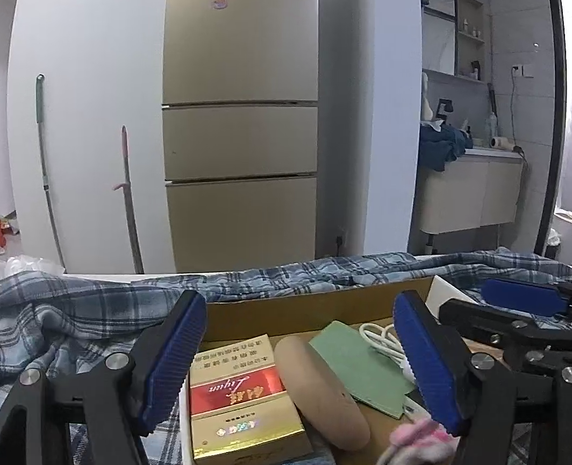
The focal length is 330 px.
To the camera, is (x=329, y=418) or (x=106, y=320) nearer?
(x=329, y=418)

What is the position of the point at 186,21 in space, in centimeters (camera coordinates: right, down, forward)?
(-32.4, -65.6, 85.8)

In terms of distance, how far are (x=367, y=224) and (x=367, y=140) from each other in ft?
1.14

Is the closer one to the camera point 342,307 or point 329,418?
point 329,418

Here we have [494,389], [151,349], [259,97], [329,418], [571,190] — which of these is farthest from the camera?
[571,190]

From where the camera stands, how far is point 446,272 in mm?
352

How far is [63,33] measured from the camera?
110.1cm

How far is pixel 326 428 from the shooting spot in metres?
0.14

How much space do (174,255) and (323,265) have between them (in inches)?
32.04

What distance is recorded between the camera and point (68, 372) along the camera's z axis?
197 millimetres

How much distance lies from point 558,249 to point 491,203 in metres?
0.94

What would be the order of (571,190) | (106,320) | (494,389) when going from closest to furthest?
1. (494,389)
2. (106,320)
3. (571,190)

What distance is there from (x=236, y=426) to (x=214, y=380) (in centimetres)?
4.0

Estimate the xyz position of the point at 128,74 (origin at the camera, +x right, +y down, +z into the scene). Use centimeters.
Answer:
(-74.0, -71.2, 127.2)

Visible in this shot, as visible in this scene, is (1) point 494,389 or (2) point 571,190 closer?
(1) point 494,389

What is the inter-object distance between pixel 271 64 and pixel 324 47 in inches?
26.29

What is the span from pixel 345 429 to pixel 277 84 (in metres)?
1.04

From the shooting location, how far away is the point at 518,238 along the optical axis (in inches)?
68.99

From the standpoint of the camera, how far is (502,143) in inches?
63.07

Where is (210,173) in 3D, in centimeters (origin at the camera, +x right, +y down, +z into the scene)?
(-24.8, -18.9, 105.0)

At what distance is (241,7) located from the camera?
34.78 inches

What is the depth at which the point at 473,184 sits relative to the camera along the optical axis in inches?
56.26

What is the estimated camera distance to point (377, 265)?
412mm
